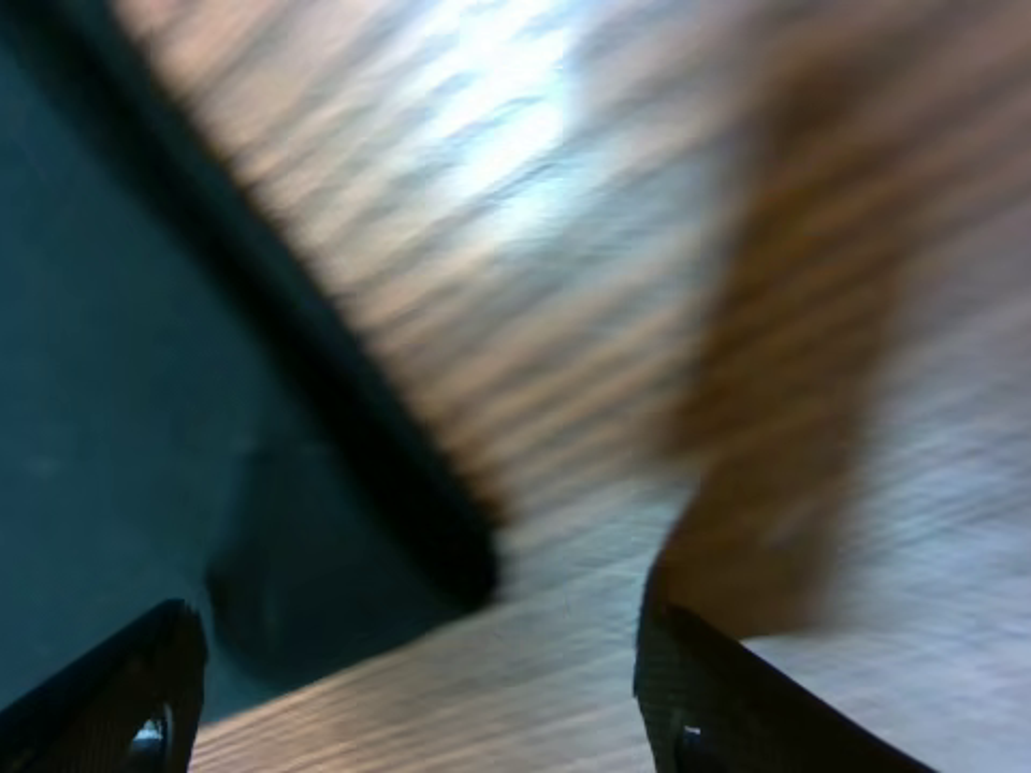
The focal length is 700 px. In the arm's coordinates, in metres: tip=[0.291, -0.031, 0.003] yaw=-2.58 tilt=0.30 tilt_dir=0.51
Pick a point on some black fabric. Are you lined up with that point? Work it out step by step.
Black fabric: at (50, 443)
Where the gripper would land: (446, 573)
Error right in the picture ≈ -0.075 m
Error up in the picture ≈ 0.009 m
Picture right, in the arm's axes = (cos(yaw), sin(yaw)) = (cos(-2.58), sin(-2.58)) = (-0.846, -0.533)
Picture up, in the arm's axes = (-sin(yaw), cos(yaw)) = (0.533, -0.846)
Move = error right * picture right + error up * picture up = -0.075 * (-0.846, -0.533) + 0.009 * (0.533, -0.846) = (0.068, 0.032) m
Goal = tip + move = (0.291, -0.031) + (0.068, 0.032) = (0.359, 0.001) m
Length of the move = sqrt(0.068^2 + 0.032^2) = 0.075 m
Lined up (within 0.02 m)? 0.075 >= 0.02, so no
